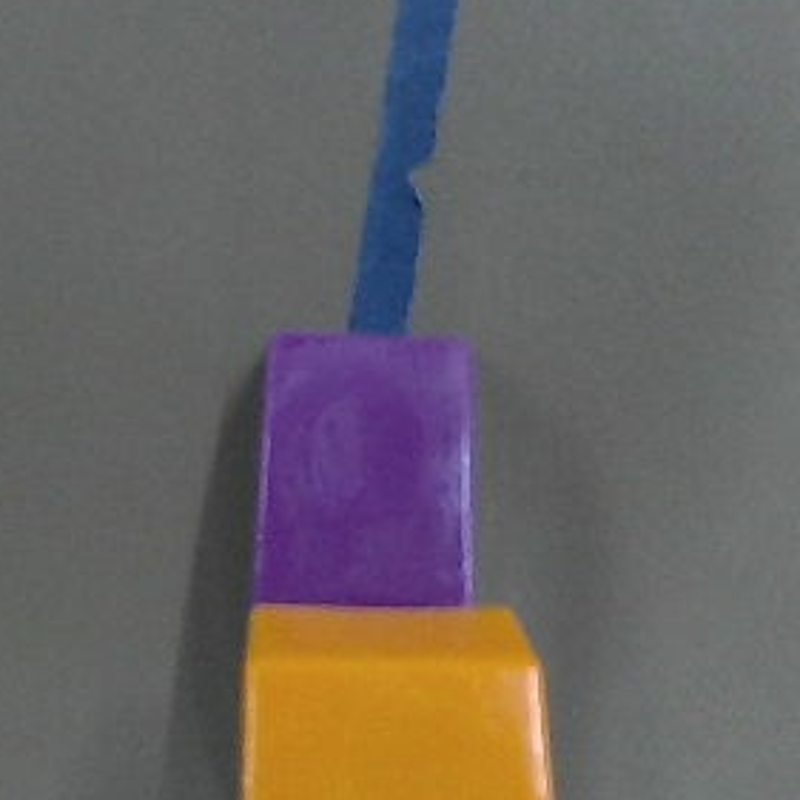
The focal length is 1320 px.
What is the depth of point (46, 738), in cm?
21.9
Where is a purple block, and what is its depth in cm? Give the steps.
Pixel: (368, 414)
Opposite edges: (264, 468), (472, 471)
Span in the image = sqrt((472 - 264)^2 + (471 - 468)^2) = 208 px
Actual span ≈ 3.0 cm
Depth = focal length * actual span / span in the image = 1320 * 3.0 / 208 = 19.0 cm
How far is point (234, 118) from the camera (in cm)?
21.8
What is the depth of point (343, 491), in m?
0.187
